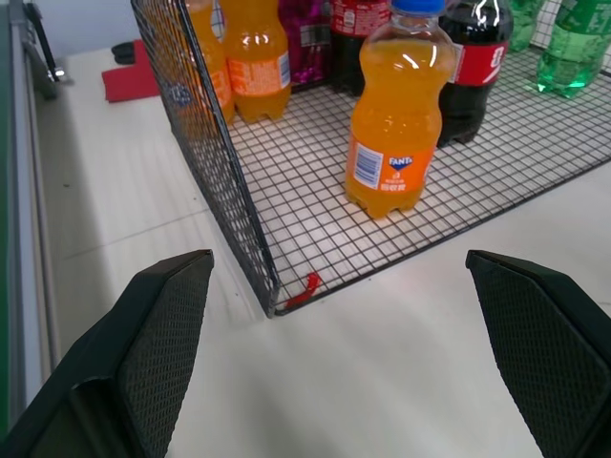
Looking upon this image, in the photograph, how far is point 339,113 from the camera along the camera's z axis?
0.41 metres

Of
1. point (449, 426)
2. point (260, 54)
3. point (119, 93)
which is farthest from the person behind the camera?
point (119, 93)

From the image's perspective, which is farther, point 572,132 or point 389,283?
point 572,132

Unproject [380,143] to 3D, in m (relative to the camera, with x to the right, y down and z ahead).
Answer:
(0.050, -0.058, 0.253)

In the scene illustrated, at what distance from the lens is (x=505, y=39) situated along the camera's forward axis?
0.30 meters

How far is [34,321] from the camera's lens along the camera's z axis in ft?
0.55

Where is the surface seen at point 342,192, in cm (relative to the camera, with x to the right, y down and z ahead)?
(3.2, -3.2, 32.8)

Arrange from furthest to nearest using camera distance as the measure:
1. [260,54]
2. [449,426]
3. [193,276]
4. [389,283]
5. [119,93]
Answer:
[119,93] → [260,54] → [389,283] → [449,426] → [193,276]

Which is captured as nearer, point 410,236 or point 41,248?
point 41,248

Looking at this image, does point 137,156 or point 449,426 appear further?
point 137,156

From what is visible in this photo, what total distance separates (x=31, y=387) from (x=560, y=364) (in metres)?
0.18

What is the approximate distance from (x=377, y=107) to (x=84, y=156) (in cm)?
29.5

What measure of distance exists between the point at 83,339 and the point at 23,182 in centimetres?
22.5

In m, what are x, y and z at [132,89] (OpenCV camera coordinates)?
(-0.209, -0.170, 0.453)

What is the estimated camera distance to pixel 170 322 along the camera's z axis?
0.07m

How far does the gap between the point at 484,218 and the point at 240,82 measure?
0.825 feet

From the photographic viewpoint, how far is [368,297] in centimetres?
25.3

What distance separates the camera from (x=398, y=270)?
10.54 inches

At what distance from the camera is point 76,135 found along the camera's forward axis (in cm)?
39.6

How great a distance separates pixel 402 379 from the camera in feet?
0.70

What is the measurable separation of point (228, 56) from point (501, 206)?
27.4cm

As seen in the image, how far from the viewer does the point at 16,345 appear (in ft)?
0.52

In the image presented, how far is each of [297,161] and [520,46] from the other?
1.182 ft
